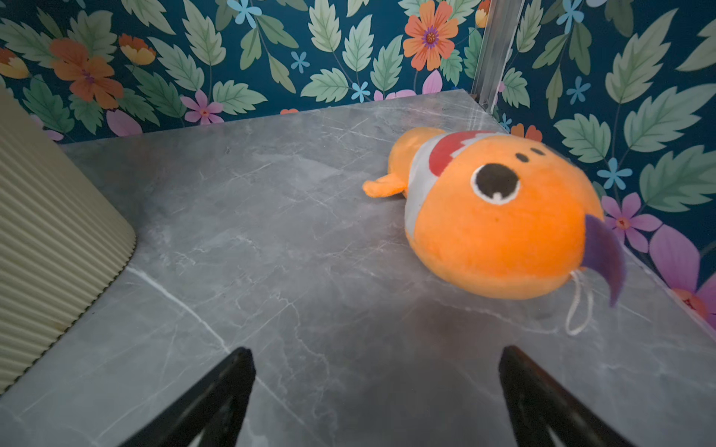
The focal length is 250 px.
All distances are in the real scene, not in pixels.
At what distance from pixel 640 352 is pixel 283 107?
1.593ft

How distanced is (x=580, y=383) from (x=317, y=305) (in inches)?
7.10

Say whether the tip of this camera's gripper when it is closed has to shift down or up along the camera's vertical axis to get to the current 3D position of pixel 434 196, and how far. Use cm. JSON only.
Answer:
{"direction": "up", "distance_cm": 6.2}

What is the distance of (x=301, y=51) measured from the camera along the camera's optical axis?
372 mm

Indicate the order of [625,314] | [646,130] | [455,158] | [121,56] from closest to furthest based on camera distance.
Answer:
[455,158] < [625,314] < [646,130] < [121,56]

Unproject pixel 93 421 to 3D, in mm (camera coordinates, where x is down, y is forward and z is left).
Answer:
(118, 156, 171)

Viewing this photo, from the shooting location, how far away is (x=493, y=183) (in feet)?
0.439

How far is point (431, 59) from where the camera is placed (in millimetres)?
410

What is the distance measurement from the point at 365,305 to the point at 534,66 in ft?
1.225

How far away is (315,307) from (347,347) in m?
0.039

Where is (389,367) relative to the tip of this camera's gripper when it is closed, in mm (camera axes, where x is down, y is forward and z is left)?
(43, 72, -13)

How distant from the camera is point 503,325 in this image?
0.595 feet

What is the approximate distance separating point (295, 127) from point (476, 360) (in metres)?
0.350

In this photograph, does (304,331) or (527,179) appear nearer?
(527,179)

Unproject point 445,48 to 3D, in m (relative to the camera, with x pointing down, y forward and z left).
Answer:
(-0.253, 0.401, -0.121)

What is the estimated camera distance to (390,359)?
17.0 centimetres

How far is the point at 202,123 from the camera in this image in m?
0.413

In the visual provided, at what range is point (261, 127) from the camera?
0.381 meters

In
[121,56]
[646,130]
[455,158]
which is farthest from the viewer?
[121,56]

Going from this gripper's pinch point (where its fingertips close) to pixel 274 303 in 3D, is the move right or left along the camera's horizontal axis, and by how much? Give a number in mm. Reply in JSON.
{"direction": "left", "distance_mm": 76}

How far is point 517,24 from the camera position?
36.1cm

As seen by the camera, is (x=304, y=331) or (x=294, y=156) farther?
(x=294, y=156)

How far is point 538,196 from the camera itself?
12.6 cm

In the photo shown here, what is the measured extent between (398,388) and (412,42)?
0.425 metres

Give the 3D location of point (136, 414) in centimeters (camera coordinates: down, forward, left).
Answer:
(11.5, 15.7, 14.7)

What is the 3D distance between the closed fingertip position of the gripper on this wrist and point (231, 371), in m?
0.048

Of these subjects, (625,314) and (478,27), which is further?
(478,27)
